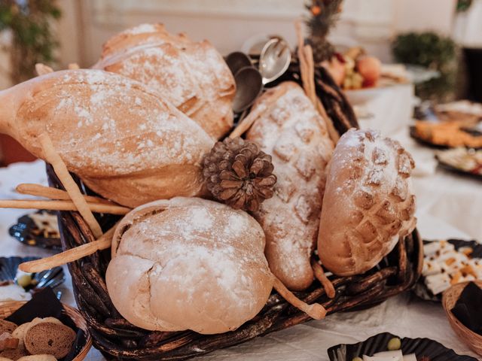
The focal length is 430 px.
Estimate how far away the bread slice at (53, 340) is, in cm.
56.4
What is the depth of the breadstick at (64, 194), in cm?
63.0
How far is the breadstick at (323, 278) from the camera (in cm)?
62.3
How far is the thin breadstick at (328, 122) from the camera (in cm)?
86.6
